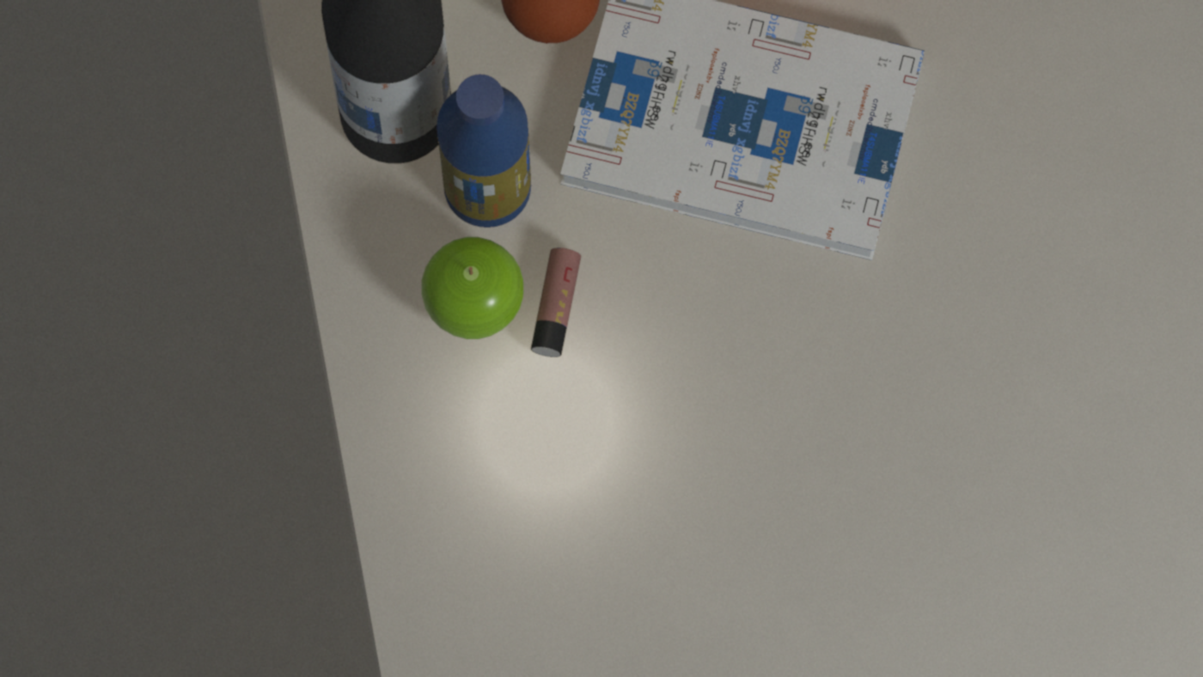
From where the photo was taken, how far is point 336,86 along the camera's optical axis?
105.64 inches

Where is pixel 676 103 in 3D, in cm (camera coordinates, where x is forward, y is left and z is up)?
(275.4, -5.0, 15.7)

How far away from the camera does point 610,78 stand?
2759mm

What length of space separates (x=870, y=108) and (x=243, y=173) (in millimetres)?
1012

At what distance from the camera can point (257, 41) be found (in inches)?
144.58

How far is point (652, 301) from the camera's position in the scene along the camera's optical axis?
273.4cm

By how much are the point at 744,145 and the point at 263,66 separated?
3.307 ft

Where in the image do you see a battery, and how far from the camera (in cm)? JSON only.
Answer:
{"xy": [556, 302], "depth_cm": 271.2}

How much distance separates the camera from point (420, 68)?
2.617 metres

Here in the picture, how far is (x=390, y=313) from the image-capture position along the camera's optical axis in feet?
8.963

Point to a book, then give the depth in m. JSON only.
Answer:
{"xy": [744, 120], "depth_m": 2.750}

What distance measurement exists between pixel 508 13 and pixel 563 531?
35.0 cm

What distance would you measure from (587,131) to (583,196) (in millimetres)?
44

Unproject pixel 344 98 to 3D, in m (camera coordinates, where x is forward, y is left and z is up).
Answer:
(2.683, 0.167, 0.156)

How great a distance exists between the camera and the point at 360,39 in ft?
8.441

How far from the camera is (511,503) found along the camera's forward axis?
106.03 inches
